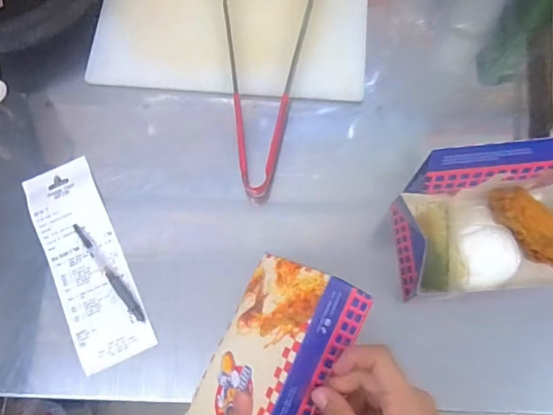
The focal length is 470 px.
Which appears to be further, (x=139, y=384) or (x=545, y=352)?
(x=545, y=352)

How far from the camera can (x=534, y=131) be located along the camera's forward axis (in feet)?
1.965

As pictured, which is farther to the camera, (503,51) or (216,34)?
(503,51)

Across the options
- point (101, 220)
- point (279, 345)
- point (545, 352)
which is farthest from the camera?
point (545, 352)

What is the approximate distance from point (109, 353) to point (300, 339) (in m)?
0.233

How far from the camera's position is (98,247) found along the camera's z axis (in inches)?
21.05

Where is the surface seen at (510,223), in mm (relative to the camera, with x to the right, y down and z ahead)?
(231, 16, 475)

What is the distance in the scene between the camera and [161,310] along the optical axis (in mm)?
511

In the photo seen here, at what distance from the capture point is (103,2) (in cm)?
60.8

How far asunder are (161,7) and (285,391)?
486 millimetres

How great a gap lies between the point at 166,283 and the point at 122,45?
0.307 meters

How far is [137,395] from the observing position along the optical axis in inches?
19.02

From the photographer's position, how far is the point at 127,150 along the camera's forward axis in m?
0.566

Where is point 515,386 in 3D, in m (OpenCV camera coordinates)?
(0.382, 0.287, 0.767)

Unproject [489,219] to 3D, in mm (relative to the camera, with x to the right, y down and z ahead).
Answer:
(220, 12, 497)

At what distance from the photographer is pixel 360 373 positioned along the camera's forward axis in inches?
14.57

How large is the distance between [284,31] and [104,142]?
0.888ft

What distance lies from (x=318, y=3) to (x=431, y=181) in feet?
1.062

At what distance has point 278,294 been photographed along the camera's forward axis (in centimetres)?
42.0

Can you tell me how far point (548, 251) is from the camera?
1.569 feet

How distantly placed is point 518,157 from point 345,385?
23.9 cm

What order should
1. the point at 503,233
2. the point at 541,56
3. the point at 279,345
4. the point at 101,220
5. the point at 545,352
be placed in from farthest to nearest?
1. the point at 545,352
2. the point at 541,56
3. the point at 101,220
4. the point at 503,233
5. the point at 279,345

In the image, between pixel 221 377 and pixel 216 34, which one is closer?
pixel 221 377
